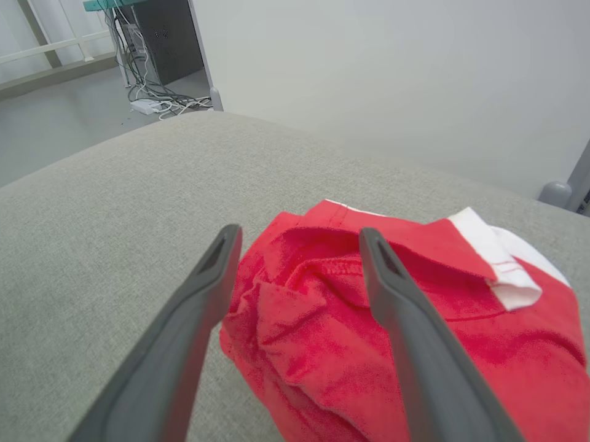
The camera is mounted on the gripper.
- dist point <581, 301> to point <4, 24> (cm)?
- 311.8 cm
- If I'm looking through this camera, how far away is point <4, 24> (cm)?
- 194.4 cm
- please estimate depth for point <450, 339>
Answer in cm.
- 6.7 cm
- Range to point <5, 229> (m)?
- 0.298 m
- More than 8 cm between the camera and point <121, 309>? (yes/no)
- yes
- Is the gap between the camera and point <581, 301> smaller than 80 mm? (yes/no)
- no
